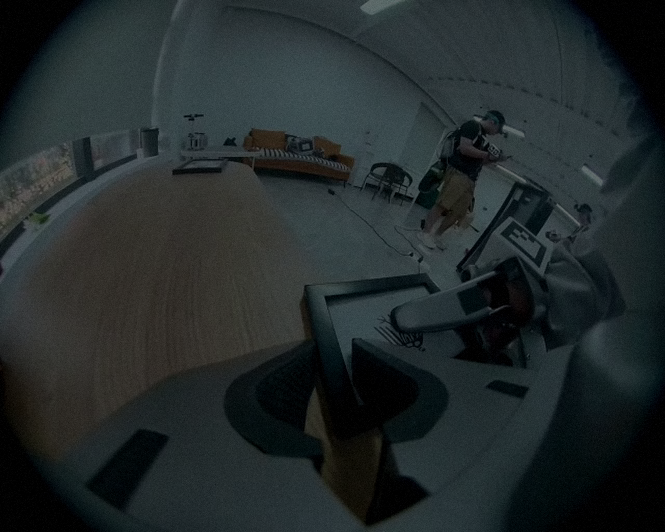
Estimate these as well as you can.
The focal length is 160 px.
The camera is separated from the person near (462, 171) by 118.0 cm.
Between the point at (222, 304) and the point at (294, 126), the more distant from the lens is the point at (294, 126).
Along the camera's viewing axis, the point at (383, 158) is 330.9 cm out.
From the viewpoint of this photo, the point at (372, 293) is 14.5 cm away.
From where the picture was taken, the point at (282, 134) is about 216.2 cm away.
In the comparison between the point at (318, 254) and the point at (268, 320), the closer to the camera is the point at (268, 320).
